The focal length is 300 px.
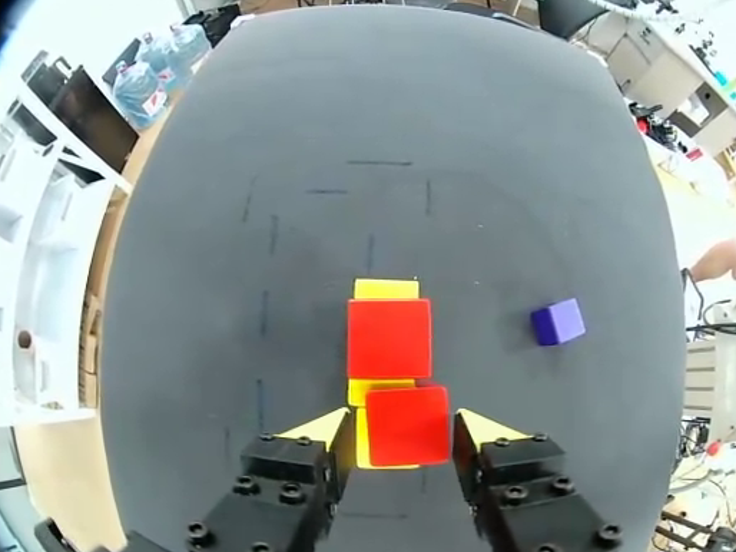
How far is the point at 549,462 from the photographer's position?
0.057 m

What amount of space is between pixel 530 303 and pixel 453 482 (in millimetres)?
161

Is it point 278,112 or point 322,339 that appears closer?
point 322,339

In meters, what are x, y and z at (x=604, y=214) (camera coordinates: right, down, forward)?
(0.250, -0.073, 0.245)

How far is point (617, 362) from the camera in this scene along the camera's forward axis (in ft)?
0.672

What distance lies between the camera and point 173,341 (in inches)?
9.00

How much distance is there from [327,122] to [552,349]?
0.302 m

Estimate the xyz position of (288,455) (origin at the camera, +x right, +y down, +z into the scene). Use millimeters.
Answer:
(-22, 46, 68)

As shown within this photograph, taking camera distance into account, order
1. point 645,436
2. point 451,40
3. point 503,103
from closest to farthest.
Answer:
point 645,436, point 503,103, point 451,40

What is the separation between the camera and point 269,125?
0.935 feet

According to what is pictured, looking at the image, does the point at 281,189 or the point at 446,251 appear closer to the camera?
the point at 446,251

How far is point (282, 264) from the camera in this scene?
0.242 meters

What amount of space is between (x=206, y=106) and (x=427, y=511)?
1.620 feet

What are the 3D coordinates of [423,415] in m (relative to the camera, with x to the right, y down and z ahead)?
(0.019, 0.049, 0.097)

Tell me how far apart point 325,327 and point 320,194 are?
0.115 metres

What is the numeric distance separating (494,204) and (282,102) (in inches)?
10.02

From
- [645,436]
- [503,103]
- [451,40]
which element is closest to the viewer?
[645,436]

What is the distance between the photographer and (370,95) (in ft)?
0.953

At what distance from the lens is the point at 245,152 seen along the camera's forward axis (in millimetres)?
276

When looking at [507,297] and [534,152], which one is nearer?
[507,297]

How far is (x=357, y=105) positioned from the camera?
28.6 cm

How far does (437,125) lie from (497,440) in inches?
11.37

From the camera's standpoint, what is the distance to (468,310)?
225mm
